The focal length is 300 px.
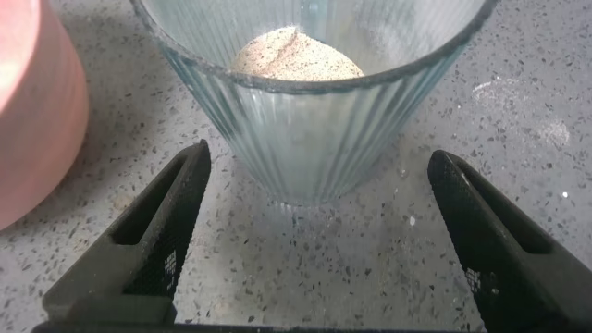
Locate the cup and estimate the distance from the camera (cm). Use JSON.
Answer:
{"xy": [310, 120], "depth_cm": 6.3}

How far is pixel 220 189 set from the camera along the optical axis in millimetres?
159

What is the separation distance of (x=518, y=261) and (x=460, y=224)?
0.087 ft

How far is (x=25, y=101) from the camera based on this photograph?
0.330 ft

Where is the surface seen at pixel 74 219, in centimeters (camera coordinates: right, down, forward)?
(-11.4, 2.6, 15.4)

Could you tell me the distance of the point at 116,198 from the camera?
0.158m

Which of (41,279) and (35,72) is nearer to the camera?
(35,72)

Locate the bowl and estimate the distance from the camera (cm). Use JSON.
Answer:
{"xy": [33, 110], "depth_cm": 10.5}

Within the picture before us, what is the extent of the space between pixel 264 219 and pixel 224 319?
4.9 cm

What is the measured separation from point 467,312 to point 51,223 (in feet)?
0.684

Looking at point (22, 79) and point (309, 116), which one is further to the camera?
point (22, 79)

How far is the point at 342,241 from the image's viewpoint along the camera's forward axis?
148mm

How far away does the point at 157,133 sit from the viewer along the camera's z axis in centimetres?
17.2

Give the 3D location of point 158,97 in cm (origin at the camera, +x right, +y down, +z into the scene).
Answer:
(-8.2, -4.4, 18.1)

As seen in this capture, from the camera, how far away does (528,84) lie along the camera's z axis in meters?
0.181

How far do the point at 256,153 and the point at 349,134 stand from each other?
0.030m

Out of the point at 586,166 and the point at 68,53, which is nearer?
the point at 68,53

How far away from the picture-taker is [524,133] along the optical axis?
16.8cm

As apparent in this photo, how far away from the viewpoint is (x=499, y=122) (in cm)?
17.1
